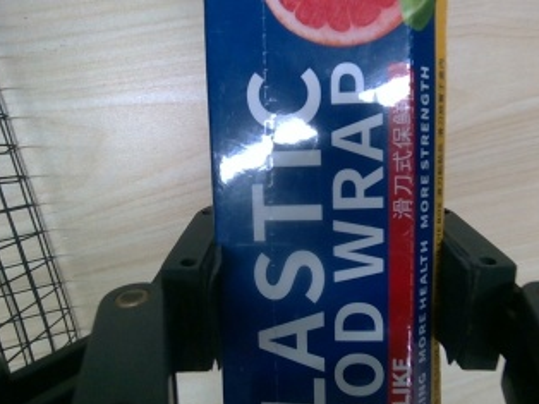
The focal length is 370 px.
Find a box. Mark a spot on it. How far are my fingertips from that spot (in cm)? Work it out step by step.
Where the fingertips would meet: at (318, 231), depth ≈ 11.4 cm
Box: at (328, 71), depth ≈ 7.5 cm
Ahead = object depth - fingertip depth = 7.5 - 11.4 = -3.9 cm
Right of the fingertips ≈ -0.1 cm
Down from the fingertips ≈ -3.5 cm
Straight-line distance = sqrt(ahead^2 + right^2 + down^2) = sqrt((-3.9)^2 + (-0.1)^2 + (-3.5)^2) = 5.2 cm
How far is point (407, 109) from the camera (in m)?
0.076
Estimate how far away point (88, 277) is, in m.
0.177
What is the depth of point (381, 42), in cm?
7.5
